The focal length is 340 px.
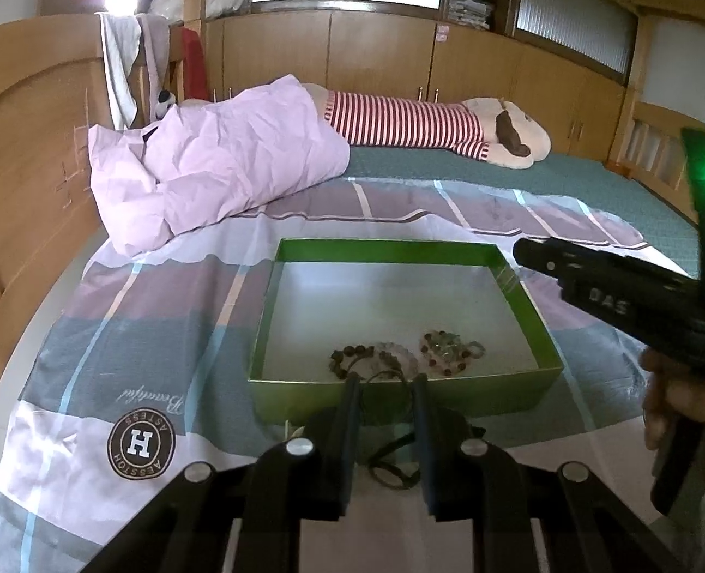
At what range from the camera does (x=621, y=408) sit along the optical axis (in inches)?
11.02

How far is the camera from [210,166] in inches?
21.38

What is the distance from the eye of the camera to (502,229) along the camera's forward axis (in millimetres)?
591

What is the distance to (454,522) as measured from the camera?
0.694 ft

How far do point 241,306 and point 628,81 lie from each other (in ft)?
6.277

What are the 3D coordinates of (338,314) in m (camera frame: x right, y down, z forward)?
(-0.017, 0.033, 0.399)

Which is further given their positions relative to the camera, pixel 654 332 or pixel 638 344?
pixel 638 344

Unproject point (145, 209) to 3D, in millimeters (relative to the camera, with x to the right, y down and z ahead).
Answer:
(-336, -126, 457)

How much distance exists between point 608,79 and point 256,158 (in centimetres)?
162.8

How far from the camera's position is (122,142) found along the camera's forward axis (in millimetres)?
483

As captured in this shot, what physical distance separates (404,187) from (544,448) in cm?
60.1

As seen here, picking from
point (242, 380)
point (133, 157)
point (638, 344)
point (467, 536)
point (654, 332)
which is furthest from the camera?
point (133, 157)

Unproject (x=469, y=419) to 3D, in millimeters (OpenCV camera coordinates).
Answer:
(110, 127, 288)

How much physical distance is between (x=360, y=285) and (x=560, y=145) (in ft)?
4.643

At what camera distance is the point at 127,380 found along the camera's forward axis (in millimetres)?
303

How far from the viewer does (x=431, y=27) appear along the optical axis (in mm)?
933

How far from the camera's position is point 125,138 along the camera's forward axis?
1.632ft

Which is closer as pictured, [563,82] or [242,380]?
[242,380]

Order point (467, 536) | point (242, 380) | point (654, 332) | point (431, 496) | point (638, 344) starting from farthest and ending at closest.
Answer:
point (638, 344), point (242, 380), point (467, 536), point (654, 332), point (431, 496)

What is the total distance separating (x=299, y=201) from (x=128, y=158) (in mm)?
349

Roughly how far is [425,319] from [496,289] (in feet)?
0.326

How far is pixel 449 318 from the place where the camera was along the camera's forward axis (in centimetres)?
39.6

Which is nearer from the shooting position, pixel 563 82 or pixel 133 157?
pixel 133 157
